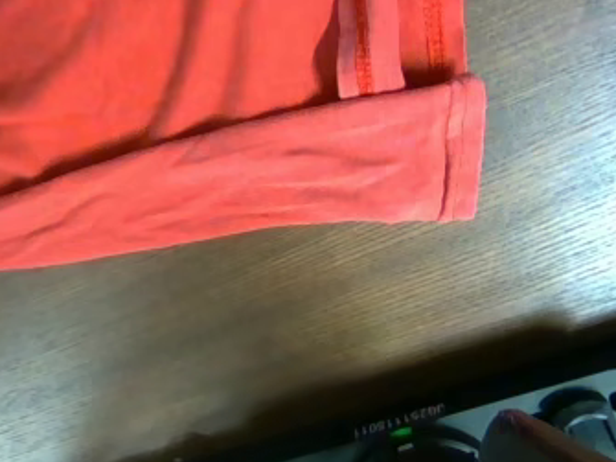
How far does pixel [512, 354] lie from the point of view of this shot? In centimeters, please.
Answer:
30.8 cm.
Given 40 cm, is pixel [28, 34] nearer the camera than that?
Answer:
Yes.
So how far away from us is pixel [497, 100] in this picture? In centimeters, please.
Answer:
26.4 cm.
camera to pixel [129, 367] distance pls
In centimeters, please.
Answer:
31.4 cm.
